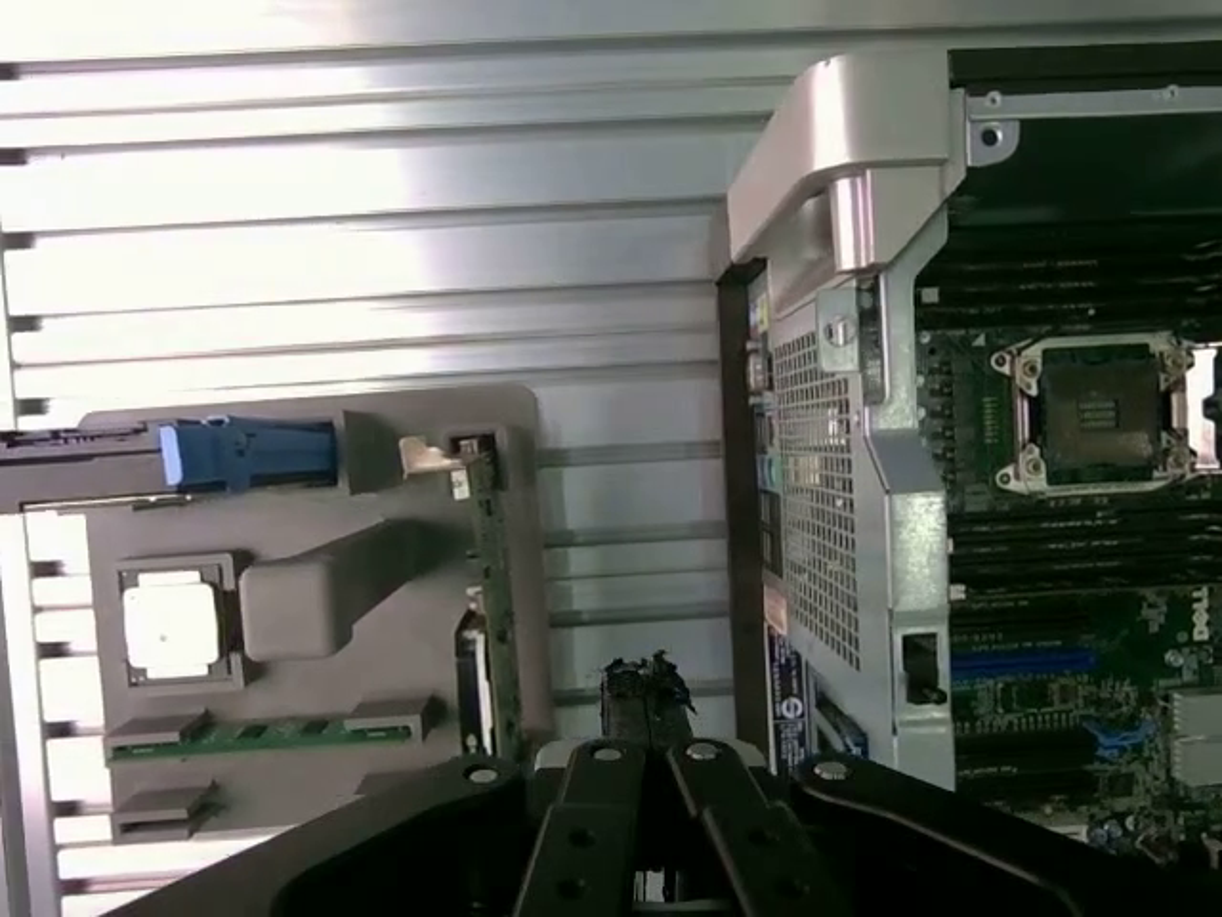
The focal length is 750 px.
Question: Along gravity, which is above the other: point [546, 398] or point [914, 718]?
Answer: Point [914, 718] is higher.

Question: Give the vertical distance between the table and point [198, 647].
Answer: Its height is 0.024 m.

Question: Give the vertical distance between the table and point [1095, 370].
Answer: Its height is 0.019 m.

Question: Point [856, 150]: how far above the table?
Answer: Its height is 0.166 m.

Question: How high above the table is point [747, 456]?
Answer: It's 0.017 m up.

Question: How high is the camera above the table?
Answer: The camera is at 0.370 m.

